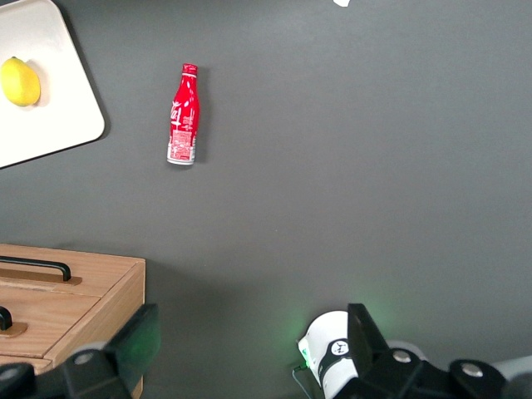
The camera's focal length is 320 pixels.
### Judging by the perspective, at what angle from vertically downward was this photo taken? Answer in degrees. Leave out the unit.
13

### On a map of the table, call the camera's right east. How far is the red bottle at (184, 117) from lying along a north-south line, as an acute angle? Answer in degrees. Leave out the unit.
14

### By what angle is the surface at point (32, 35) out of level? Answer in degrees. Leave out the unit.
1

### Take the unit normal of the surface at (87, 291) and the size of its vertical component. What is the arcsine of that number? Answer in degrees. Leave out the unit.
3

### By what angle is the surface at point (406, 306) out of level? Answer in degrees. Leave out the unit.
0

